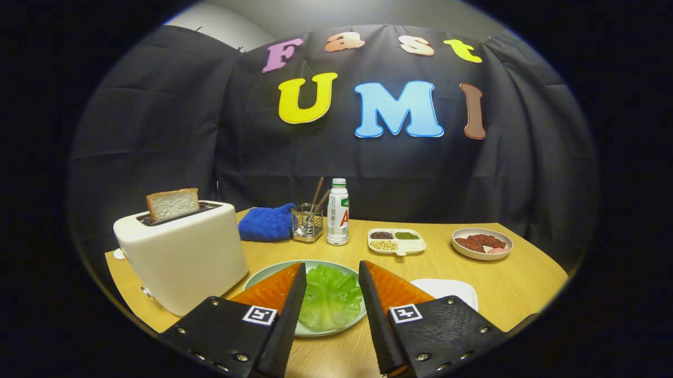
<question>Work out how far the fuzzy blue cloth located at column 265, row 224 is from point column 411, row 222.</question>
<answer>about 53.8 cm</answer>
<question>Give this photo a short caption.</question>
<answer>A gripper reaches over a tabletop food setup beneath colorful letters reading "Fast UMI".</answer>
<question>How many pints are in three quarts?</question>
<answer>There are six pints in three quarts.</answer>
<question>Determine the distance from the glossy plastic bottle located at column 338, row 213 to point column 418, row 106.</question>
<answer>about 56.0 cm</answer>
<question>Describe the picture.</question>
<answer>A gripper's two jaws point at a plate of green lettuce on a wooden table with a toaster, a bottle, a blue cloth and dishes of food, in front of a black curtain with colorful letters.</answer>
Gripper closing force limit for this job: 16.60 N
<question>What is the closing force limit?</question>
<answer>The closing force limit is 16.60 N.</answer>
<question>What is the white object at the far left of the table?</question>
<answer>It is a white toaster with a slice of bread sticking out.</answer>
